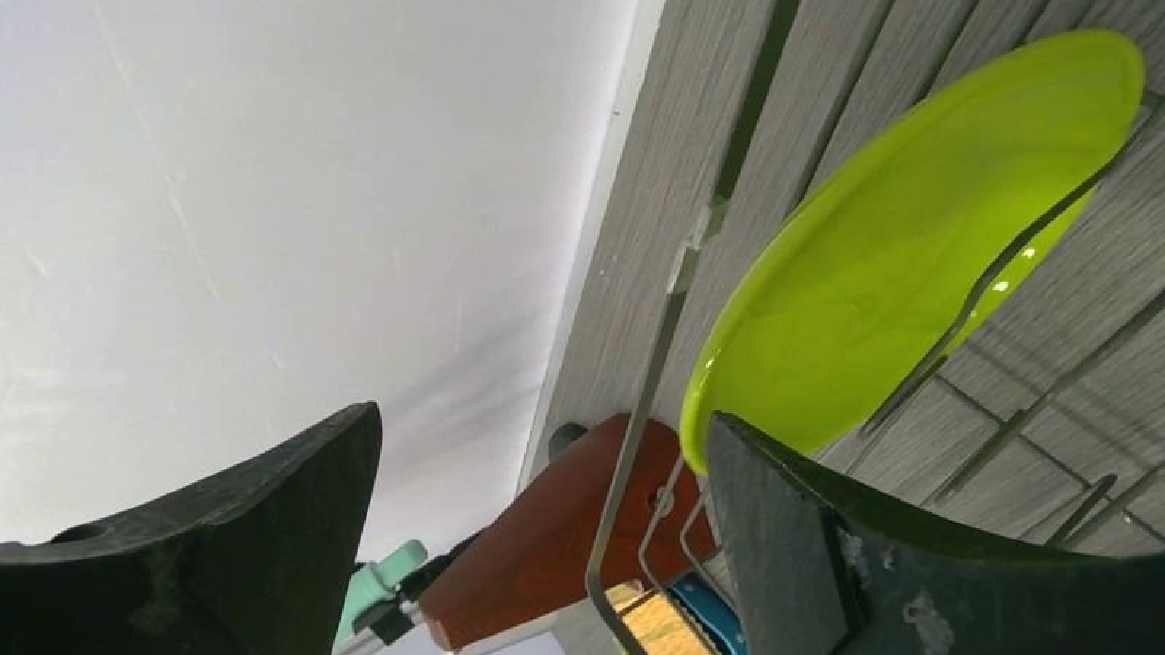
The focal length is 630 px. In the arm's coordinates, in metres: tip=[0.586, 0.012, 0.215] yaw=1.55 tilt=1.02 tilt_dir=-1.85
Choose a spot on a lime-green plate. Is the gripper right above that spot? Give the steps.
Lime-green plate: at (845, 302)
Spot straight below the gripper: (972, 230)
Gap right in the picture ≈ 0.020 m (measured parallel to the ground, though from here the point appears left of the landing spot)
Gap up in the picture ≈ 0.017 m (measured parallel to the ground, though from here the point appears below the landing spot)
Picture right, in the arm's axes = (cos(yaw), sin(yaw)) = (cos(1.55), sin(1.55)) = (0.021, 1.000)
Picture up, in the arm's axes = (-sin(yaw), cos(yaw)) = (-1.000, 0.021)
Move = gap right × picture right + gap up × picture up = 0.020 × (0.021, 1.000) + 0.017 × (-1.000, 0.021) = (-0.017, 0.020) m
Goal = tip + move = (0.586, 0.012) + (-0.017, 0.020) = (0.569, 0.032) m
Length of the move = √((-0.017)² + 0.020²) = 0.026 m
Lined up (within 0.02 m)? 0.026 ≥ 0.02, so no
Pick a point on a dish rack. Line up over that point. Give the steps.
Dish rack: at (1072, 532)
Spot straight below the gripper: (972, 230)
Gap right in the picture ≈ 0.077 m
Gap up in the picture ≈ -0.096 m
Picture right, in the arm's axes = (cos(yaw), sin(yaw)) = (cos(1.55), sin(1.55)) = (0.021, 1.000)
Picture up, in the arm's axes = (-sin(yaw), cos(yaw)) = (-1.000, 0.021)
Move = gap right × picture right + gap up × picture up = 0.077 × (0.021, 1.000) + (-0.096) × (-1.000, 0.021) = (0.098, 0.075) m
Goal = tip + move = (0.586, 0.012) + (0.098, 0.075) = (0.684, 0.087) m
Length of the move = √(0.098² + 0.075²) = 0.123 m
Lined up before moving (within 0.02 m)? 0.123 ≥ 0.02, so no
